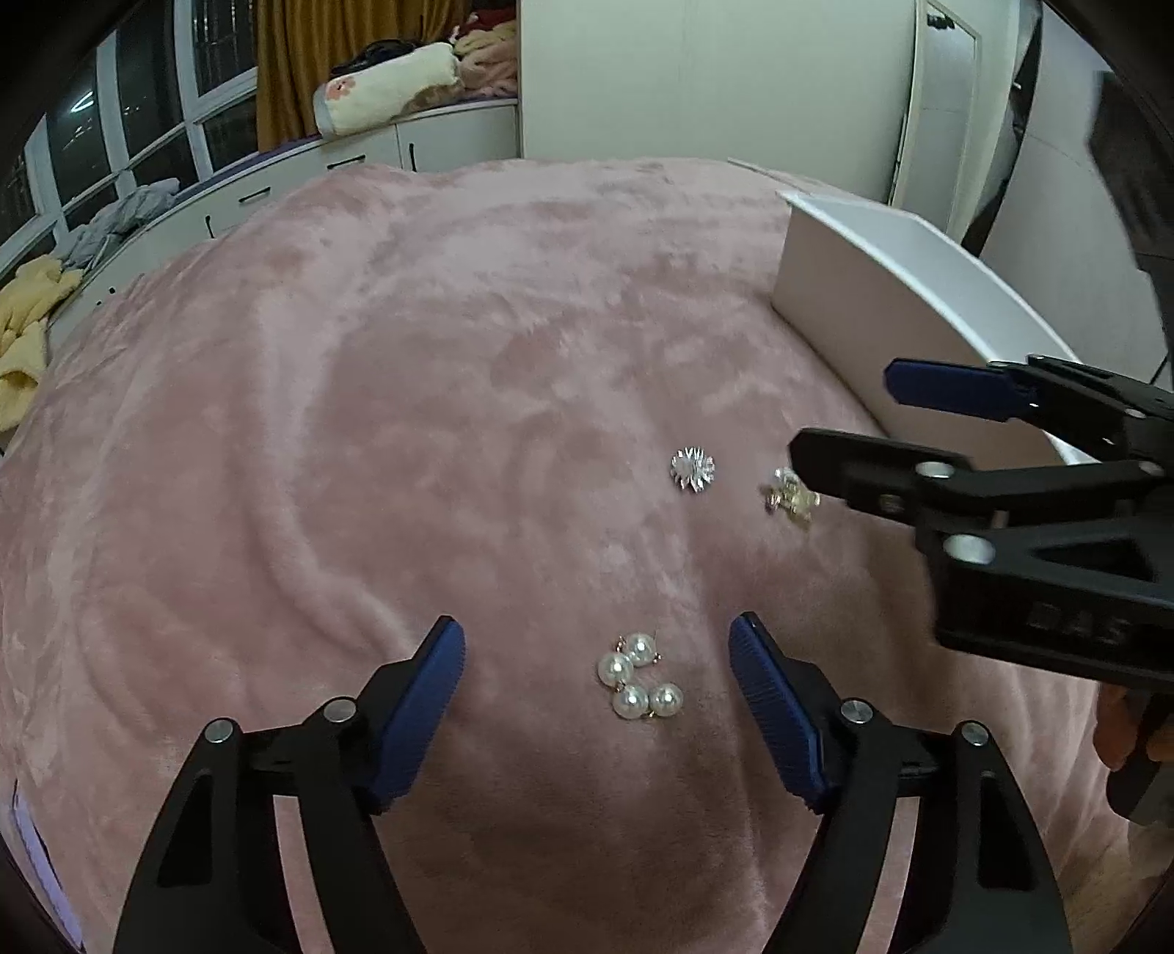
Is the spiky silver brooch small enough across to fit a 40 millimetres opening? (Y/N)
Y

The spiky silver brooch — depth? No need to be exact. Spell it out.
two hundred three millimetres

